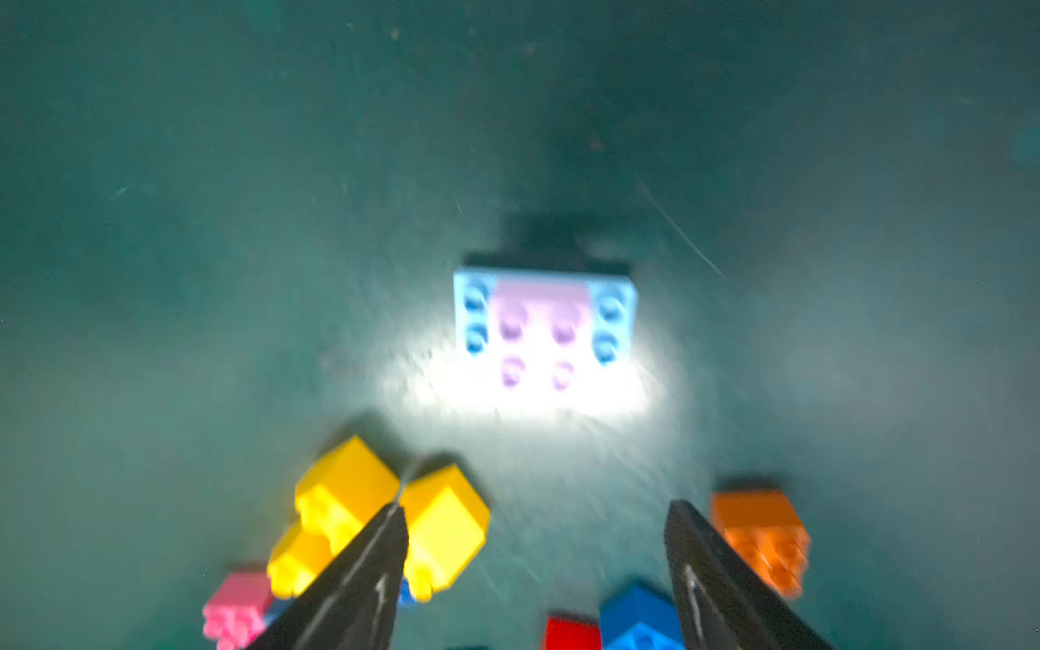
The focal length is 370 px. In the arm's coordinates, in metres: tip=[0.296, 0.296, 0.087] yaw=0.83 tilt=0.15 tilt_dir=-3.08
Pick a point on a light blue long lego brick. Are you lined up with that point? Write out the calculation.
Light blue long lego brick: pixel (612, 290)
Where the gripper would land: (543, 386)
Offset right in the picture ≈ 0.025 m
Offset up in the picture ≈ 0.044 m
Picture right, in the arm's axes = (cos(yaw), sin(yaw)) = (cos(0.83), sin(0.83)) = (0.675, 0.738)
Picture up, in the arm's axes = (-sin(yaw), cos(yaw)) = (-0.738, 0.675)
Move = offset right × picture right + offset up × picture up = 0.025 × (0.675, 0.738) + 0.044 × (-0.738, 0.675) = (-0.016, 0.048) m
New position = tip + move = (0.296, 0.296) + (-0.016, 0.048) = (0.280, 0.344) m
Distance to move = √((-0.016)² + 0.048²) = 0.051 m
Lined up (within 0.02 m)? 0.051 ≥ 0.02, so no
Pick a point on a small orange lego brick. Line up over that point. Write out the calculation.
Small orange lego brick: pixel (756, 520)
Where the gripper would land: (543, 386)
Offset right in the picture ≈ 0.094 m
Offset up in the picture ≈ -0.049 m
Picture right, in the arm's axes = (cos(yaw), sin(yaw)) = (cos(0.83), sin(0.83)) = (0.675, 0.738)
Picture up, in the arm's axes = (-sin(yaw), cos(yaw)) = (-0.738, 0.675)
Move = offset right × picture right + offset up × picture up = 0.094 × (0.675, 0.738) + (-0.049) × (-0.738, 0.675) = (0.100, 0.036) m
New position = tip + move = (0.296, 0.296) + (0.100, 0.036) = (0.396, 0.332) m
Distance to move = √(0.100² + 0.036²) = 0.106 m
Lined up already (within 0.02 m)? 0.106 ≥ 0.02, so no
